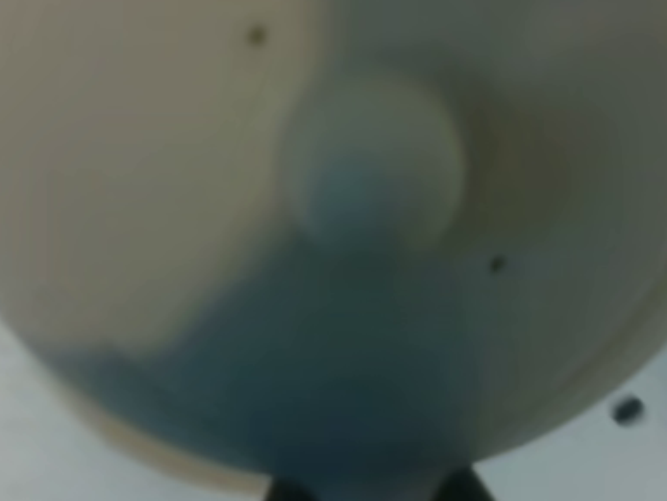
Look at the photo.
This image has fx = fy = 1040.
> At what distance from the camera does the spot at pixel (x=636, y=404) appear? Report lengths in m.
~0.239 meters.
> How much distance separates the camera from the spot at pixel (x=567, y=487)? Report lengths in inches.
~9.6 inches.
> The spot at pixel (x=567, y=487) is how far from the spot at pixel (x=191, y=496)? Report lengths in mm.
~87 millimeters.
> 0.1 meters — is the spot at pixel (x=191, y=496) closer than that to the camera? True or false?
False.
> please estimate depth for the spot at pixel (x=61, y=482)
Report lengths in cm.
~22.8 centimeters.
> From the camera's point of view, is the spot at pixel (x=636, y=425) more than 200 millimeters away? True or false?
True.
